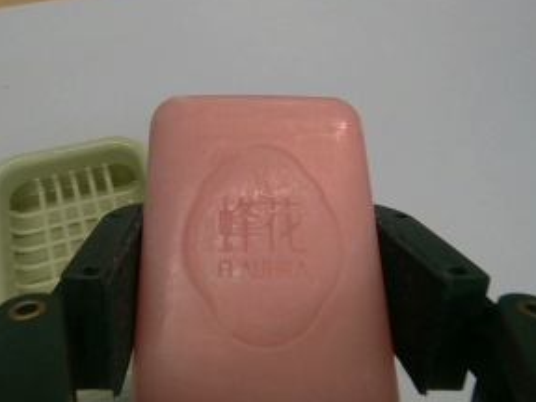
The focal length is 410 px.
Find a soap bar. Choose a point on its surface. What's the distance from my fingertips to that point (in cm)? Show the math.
Where the fingertips would meet: at (244, 237), depth ≈ 11.4 cm
Soap bar: at (263, 354), depth ≈ 7.5 cm
Forward = object depth - fingertip depth = 7.5 - 11.4 = -3.9 cm
Right of the fingertips ≈ 0.0 cm
Down from the fingertips ≈ 1.9 cm
Total distance = sqrt(forward^2 + right^2 + down^2) = sqrt((-3.9)^2 + 0.0^2 + 1.9^2) = 4.3 cm
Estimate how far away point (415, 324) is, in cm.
7.5
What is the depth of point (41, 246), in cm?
19.7
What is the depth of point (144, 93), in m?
0.278
